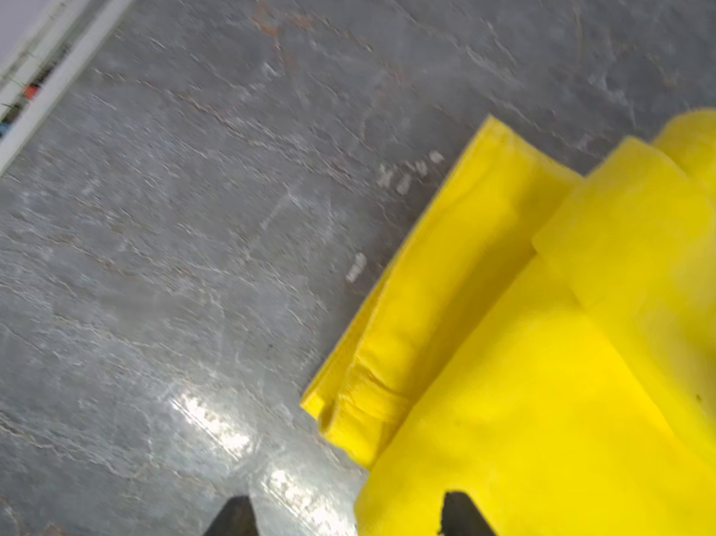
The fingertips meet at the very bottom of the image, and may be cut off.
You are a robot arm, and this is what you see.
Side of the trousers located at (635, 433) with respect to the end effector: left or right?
Right
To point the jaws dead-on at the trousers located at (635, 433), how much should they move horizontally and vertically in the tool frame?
4.5 inches right and 1.2 inches down
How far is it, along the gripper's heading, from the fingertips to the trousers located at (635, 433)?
2.2 inches
